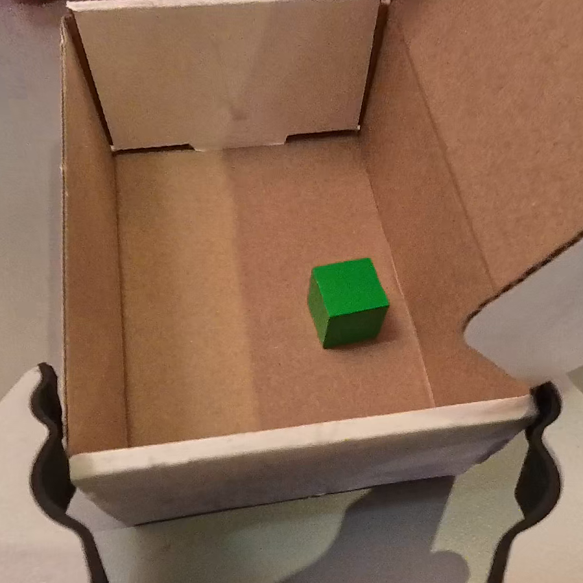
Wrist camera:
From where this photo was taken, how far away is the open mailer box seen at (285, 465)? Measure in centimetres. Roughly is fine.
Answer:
The open mailer box seen at (285, 465) sits about 12 cm away.
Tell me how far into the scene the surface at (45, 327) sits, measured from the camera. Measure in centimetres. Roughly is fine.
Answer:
18 cm.
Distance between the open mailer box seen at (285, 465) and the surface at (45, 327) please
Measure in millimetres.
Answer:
Looks like 108 mm.
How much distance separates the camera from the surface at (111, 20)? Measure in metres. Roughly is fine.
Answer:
That's 0.19 m.
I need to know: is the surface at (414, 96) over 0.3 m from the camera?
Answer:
No
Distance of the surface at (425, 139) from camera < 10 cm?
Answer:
No
